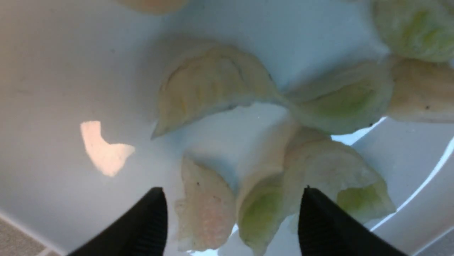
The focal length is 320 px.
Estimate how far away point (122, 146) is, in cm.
12.5
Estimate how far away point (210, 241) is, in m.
0.145
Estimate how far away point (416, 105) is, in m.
0.132
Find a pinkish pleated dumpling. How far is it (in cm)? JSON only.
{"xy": [205, 213], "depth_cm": 14.0}
